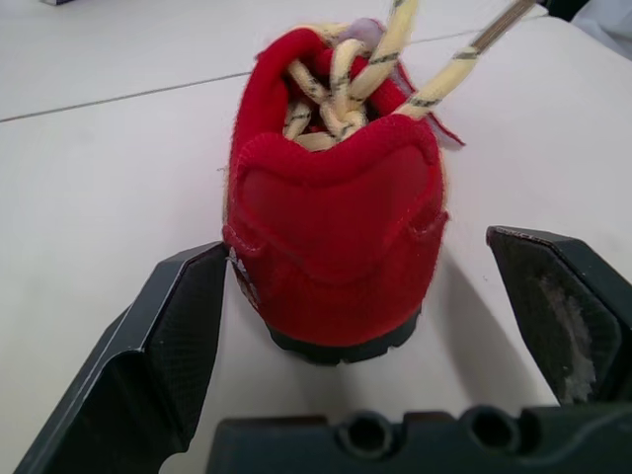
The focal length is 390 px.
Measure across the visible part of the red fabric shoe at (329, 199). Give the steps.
True size ≈ 5.3 cm
Edges: (229, 174), (443, 229)
Apparent size = √((443 - 229)² + (229 - 174)²) = 221 px
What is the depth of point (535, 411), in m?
0.054
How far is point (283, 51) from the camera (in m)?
0.107
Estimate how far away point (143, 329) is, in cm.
6.2
